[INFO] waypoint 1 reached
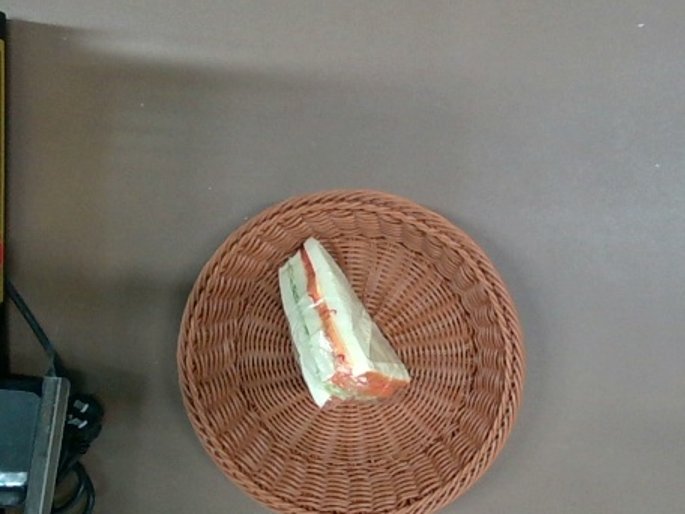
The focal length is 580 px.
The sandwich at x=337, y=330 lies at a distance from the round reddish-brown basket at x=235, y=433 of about seven inches.
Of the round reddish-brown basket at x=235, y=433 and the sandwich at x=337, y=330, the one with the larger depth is the round reddish-brown basket.
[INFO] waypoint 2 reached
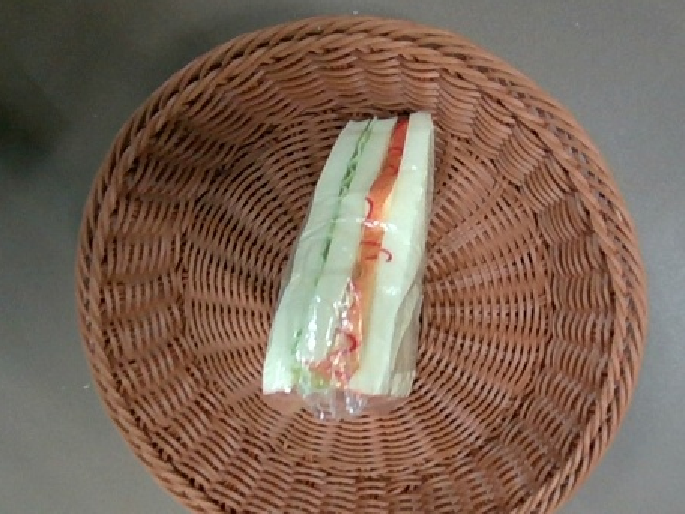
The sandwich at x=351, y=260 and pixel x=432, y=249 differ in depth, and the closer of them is the sandwich at x=351, y=260.
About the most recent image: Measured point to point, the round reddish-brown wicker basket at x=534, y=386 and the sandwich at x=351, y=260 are six inches apart.
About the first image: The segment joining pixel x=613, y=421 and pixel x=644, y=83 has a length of twelve inches.
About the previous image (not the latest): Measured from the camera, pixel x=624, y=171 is twenty inches away.
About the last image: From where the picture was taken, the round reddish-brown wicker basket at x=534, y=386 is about thirteen inches away.
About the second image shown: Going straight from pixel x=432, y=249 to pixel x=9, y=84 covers eleven inches.
